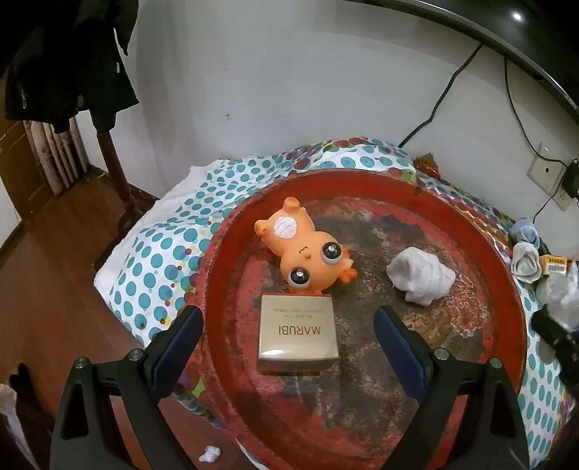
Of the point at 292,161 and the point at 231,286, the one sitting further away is the point at 292,161.
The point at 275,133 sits 19.6 in from the camera.
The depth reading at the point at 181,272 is 12.4 in.
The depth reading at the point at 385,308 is 4.0 in.
